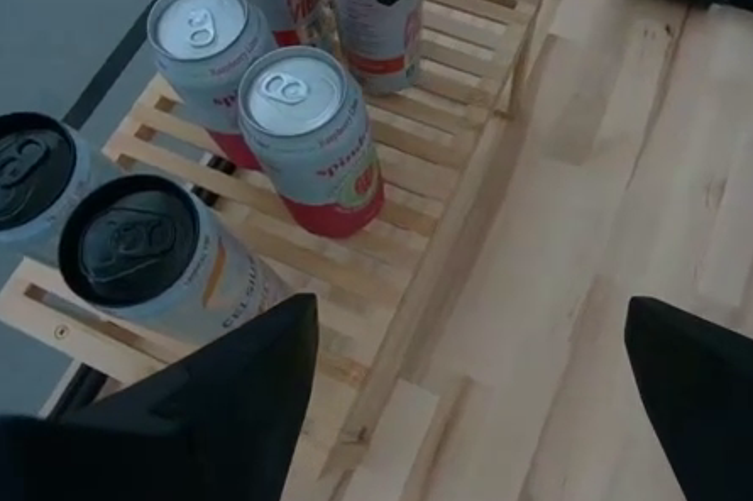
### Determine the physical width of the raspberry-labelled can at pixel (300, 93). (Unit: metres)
0.061

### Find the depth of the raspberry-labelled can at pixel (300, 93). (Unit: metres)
0.268

